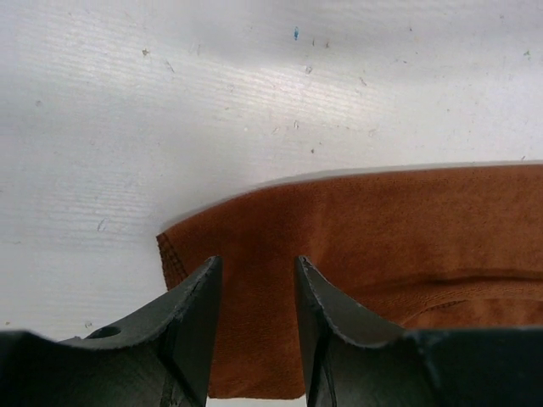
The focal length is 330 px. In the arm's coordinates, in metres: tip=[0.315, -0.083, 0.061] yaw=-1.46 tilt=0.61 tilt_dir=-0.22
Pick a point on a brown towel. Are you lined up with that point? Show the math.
Brown towel: pixel (436, 248)
Going straight down, the gripper lands at: (244, 230)
Offset right in the picture: about 0.135 m
Offset up in the picture: about -0.025 m
Picture right, in the arm's axes = (cos(yaw), sin(yaw)) = (cos(-1.46), sin(-1.46)) = (0.111, -0.994)
Picture up, in the arm's axes = (-sin(yaw), cos(yaw)) = (0.994, 0.111)
Move = offset right * picture right + offset up * picture up = 0.135 * (0.111, -0.994) + (-0.025) * (0.994, 0.111) = (-0.010, -0.137) m
Target = tip + move = (0.315, -0.083) + (-0.010, -0.137) = (0.305, -0.220) m
Distance to move = sqrt((-0.010)^2 + (-0.137)^2) = 0.137 m
Lined up (within 0.02 m)? 0.137 >= 0.02, so no
